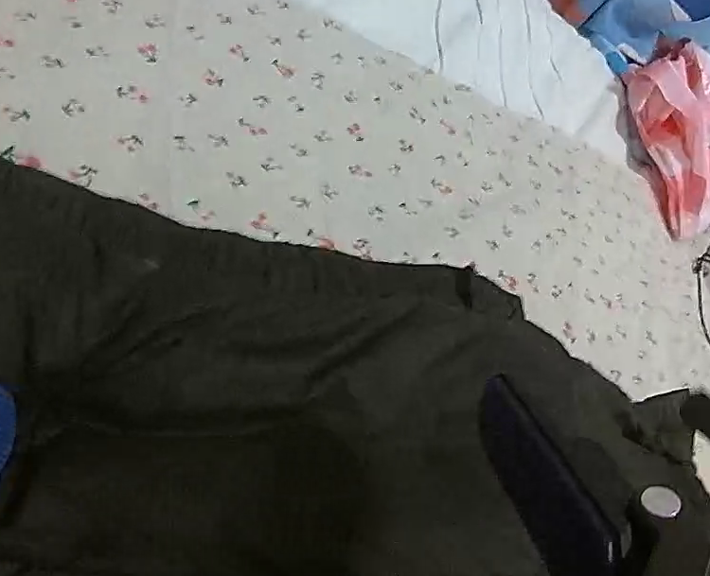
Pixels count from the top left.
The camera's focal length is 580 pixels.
Camera distance of the cherry-print bed sheet at pixel (55,44), in cm? A rough figure will do.
26 centimeters

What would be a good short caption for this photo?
Dark garment on a floral sheet

If I'm looking through this camera, how far away is the point at (547,90), in cm? A rough figure will do.
65 centimeters

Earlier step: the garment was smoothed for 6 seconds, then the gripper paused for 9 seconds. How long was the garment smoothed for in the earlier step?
6 seconds

Distance of the point at pixel (698,130) from the lens, in cm? A rough figure will do.
71 centimeters

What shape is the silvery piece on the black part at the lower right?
It looks round, like a small disc.

I want to know how far the point at (391,240) is from the camera. Measure in cm. A rough figure will do.
35 centimeters

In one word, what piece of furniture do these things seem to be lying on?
Bed

